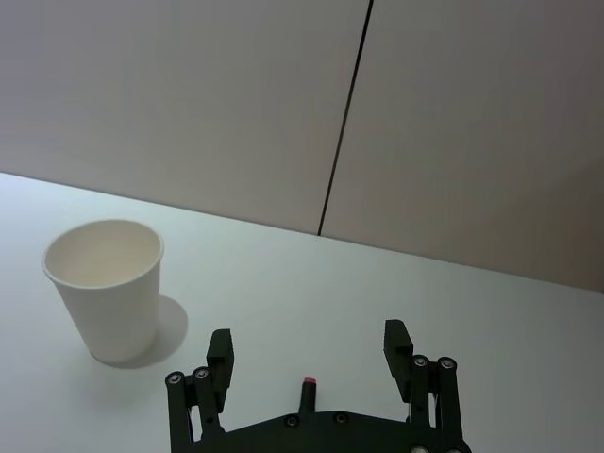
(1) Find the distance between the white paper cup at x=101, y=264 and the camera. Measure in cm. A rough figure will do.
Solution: about 35 cm
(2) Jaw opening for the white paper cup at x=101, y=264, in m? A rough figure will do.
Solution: about 0.08 m
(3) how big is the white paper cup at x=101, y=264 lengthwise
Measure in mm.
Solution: about 130 mm
